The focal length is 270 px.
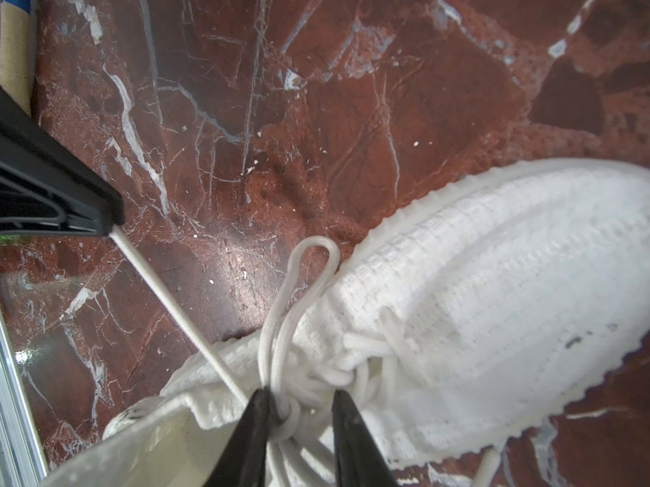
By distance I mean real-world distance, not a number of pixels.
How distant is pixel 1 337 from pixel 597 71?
46.7cm

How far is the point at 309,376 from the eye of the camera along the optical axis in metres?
0.099

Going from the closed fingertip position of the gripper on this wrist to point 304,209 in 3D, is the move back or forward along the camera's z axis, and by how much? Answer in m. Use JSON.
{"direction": "forward", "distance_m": 0.062}

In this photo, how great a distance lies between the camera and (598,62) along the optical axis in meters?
0.122

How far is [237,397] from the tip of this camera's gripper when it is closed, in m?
0.023

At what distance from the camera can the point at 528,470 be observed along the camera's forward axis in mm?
129

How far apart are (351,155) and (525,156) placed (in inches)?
2.99

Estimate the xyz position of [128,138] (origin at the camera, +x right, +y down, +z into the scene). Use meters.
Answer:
(-0.147, -0.073, 0.191)

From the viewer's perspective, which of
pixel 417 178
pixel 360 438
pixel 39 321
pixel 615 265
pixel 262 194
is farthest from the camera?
pixel 39 321

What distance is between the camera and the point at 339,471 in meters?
0.075

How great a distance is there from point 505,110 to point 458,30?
0.042 meters

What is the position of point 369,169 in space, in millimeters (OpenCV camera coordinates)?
(22, -36, 146)

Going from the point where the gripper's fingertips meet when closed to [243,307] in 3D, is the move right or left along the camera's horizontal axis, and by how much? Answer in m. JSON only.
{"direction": "left", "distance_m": 0.041}

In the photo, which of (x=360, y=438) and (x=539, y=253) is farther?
(x=539, y=253)

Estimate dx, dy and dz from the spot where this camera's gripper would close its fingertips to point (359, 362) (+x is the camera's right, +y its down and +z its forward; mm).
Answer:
(23, -11, 7)

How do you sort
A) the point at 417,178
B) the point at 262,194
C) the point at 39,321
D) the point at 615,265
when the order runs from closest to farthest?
the point at 615,265 → the point at 417,178 → the point at 262,194 → the point at 39,321

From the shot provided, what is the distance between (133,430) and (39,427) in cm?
25.1

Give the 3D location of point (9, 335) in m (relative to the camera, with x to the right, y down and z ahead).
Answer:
(-0.308, 0.084, 0.237)

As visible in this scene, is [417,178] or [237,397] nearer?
[237,397]

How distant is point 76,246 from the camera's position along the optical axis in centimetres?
20.9

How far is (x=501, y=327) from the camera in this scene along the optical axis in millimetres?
106

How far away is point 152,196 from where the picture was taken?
18.5 centimetres

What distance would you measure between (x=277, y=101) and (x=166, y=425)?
0.520 ft

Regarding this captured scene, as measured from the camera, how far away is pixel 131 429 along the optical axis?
0.093 meters

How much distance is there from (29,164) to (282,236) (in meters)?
0.108

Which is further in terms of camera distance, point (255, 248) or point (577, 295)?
point (255, 248)

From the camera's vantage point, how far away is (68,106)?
0.686 feet
